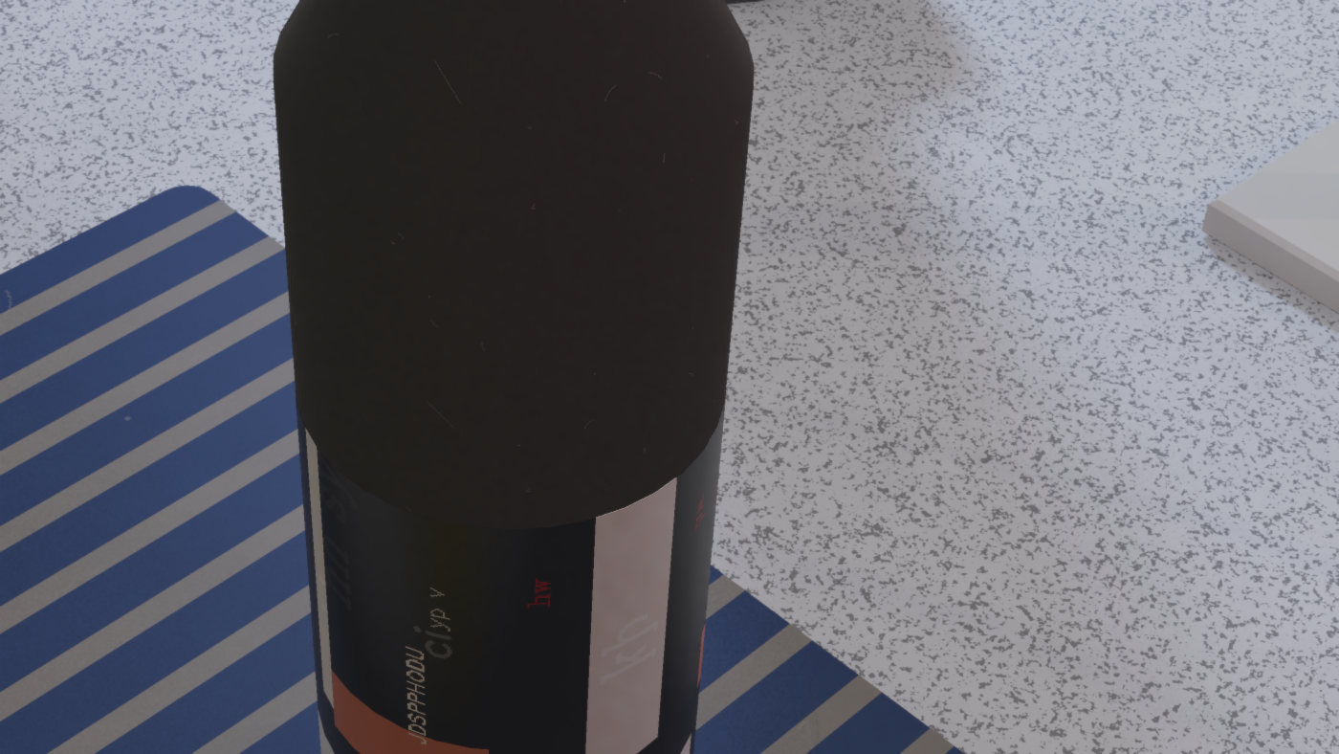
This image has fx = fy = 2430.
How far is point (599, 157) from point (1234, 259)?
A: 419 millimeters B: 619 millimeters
A: 419 millimeters
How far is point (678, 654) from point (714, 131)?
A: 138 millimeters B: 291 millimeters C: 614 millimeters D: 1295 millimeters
A: 138 millimeters
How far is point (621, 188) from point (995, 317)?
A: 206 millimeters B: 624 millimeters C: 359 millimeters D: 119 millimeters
C: 359 millimeters
